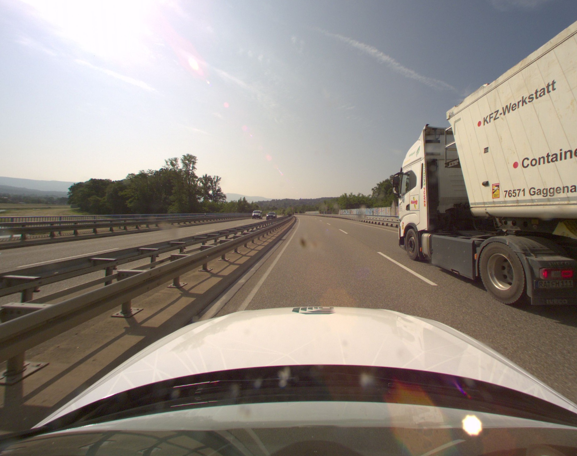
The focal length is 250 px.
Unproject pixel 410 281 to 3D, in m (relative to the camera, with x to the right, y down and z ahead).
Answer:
(2.70, 1.15, 5.44)

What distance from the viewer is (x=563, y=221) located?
3664 mm

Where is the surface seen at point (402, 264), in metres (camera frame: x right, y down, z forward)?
(3.25, 1.03, 7.02)

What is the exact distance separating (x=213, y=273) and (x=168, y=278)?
6.47 feet

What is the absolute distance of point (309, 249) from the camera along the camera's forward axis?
1046cm

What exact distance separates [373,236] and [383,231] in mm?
4128

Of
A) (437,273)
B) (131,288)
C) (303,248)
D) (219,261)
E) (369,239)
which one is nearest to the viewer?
(131,288)

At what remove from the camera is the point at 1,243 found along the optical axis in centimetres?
1224

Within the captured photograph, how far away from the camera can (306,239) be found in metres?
14.4

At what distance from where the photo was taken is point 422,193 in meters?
6.78

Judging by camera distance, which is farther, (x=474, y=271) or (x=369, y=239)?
(x=369, y=239)

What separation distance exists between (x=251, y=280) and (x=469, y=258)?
15.1 feet

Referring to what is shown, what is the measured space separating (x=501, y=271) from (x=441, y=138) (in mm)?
3625

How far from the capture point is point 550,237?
152 inches

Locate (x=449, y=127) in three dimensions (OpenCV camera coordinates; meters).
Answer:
(3.84, -2.34, 5.58)

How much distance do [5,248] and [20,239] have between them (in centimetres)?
167

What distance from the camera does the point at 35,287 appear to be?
12.3 ft

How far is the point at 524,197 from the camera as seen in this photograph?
3.43m

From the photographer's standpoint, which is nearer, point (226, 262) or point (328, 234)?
point (226, 262)

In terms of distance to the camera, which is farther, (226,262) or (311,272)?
(226,262)

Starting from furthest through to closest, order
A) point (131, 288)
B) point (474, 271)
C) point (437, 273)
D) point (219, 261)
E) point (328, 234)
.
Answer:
point (328, 234)
point (219, 261)
point (437, 273)
point (474, 271)
point (131, 288)

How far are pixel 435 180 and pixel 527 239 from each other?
2.37 m

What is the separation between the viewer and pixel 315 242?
12.8 metres
